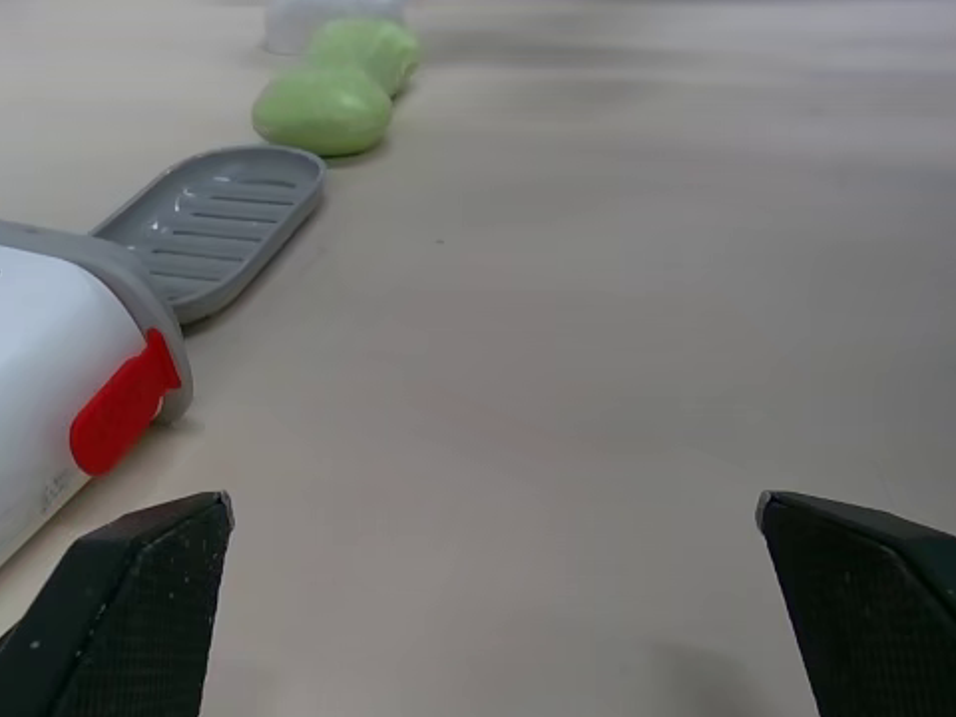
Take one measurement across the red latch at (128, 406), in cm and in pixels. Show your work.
Actual span ≈ 1.1 cm
Opposite edges: (104, 386), (148, 423)
Span in pixels = √((148 - 104)² + (423 - 386)²) = 57 px
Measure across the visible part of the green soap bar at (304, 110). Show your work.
Actual span ≈ 4.5 cm
Opposite edges: (253, 108), (391, 114)
Span in pixels = √((391 - 253)² + (114 - 108)²) = 138 px
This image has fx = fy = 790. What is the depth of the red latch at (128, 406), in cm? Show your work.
Depth = focal length · actual span / span in pixels = 790 · 1.1 / 57 = 15.2 cm
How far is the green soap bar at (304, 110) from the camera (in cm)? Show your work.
Depth = focal length · actual span / span in pixels = 790 · 4.5 / 138 = 25.8 cm
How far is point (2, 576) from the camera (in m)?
0.138
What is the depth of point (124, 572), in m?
0.070
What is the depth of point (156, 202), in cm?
23.5
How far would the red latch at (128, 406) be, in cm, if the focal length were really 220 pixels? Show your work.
Depth = focal length · actual span / span in pixels = 220 · 1.1 / 57 = 4.2 cm
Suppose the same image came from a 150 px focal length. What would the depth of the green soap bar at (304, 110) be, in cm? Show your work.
Depth = focal length · actual span / span in pixels = 150 · 4.5 / 138 = 4.9 cm
